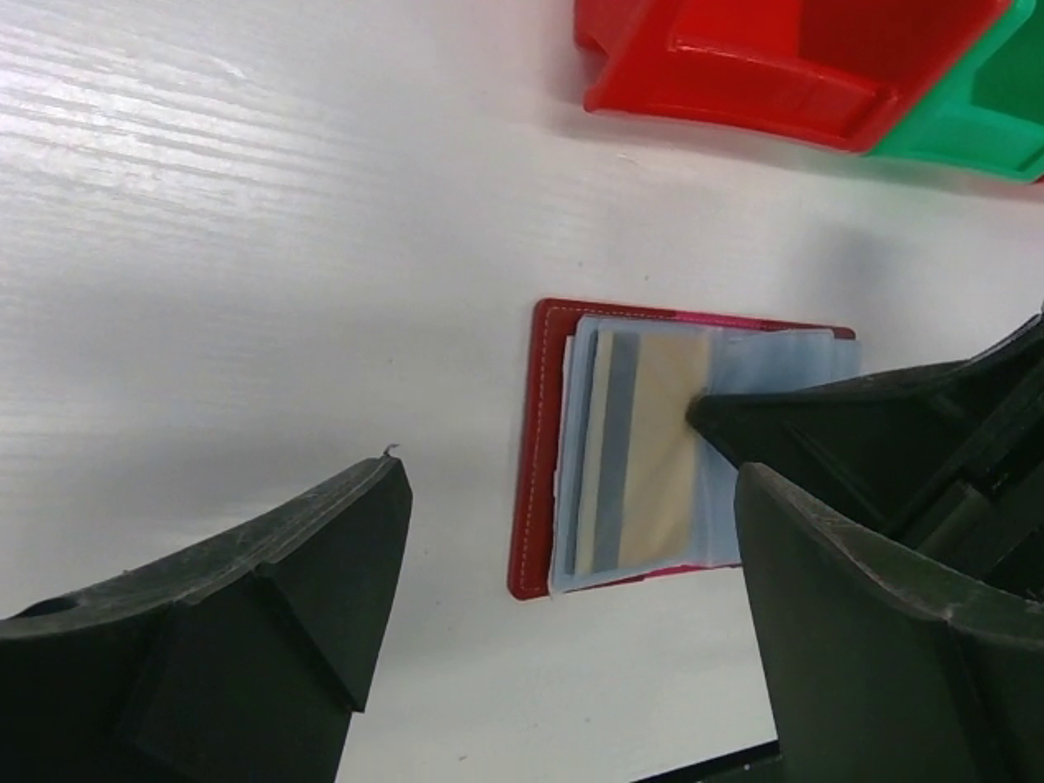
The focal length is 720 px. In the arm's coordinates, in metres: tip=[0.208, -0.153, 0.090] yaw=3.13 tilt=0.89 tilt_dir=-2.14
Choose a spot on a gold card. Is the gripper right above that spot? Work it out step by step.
Gold card: at (666, 461)
Spot straight below the gripper: (427, 408)
Error right in the image ~ 0.091 m
Error up in the image ~ -0.029 m
Image right, in the arm's axes = (cos(yaw), sin(yaw)) = (cos(3.13), sin(3.13)) = (-1.000, 0.012)
Image up, in the arm's axes = (-sin(yaw), cos(yaw)) = (-0.012, -1.000)
Move = error right * image right + error up * image up = 0.091 * (-1.000, 0.012) + (-0.029) * (-0.012, -1.000) = (-0.091, 0.030) m
New position = tip + move = (0.208, -0.153) + (-0.091, 0.030) = (0.117, -0.123) m
Distance to move = sqrt((-0.091)**2 + 0.030**2) = 0.096 m
Lined up (within 0.02 m)? 0.096 >= 0.02, so no
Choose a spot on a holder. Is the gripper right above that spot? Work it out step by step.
Holder: at (547, 436)
Spot straight below the gripper: (427, 408)
Error right in the image ~ 0.041 m
Error up in the image ~ -0.014 m
Image right, in the arm's axes = (cos(yaw), sin(yaw)) = (cos(3.13), sin(3.13)) = (-1.000, 0.012)
Image up, in the arm's axes = (-sin(yaw), cos(yaw)) = (-0.012, -1.000)
Move = error right * image right + error up * image up = 0.041 * (-1.000, 0.012) + (-0.014) * (-0.012, -1.000) = (-0.041, 0.014) m
New position = tip + move = (0.208, -0.153) + (-0.041, 0.014) = (0.167, -0.139) m
Distance to move = sqrt((-0.041)**2 + 0.014**2) = 0.043 m
Lined up (within 0.02 m)? 0.043 >= 0.02, so no
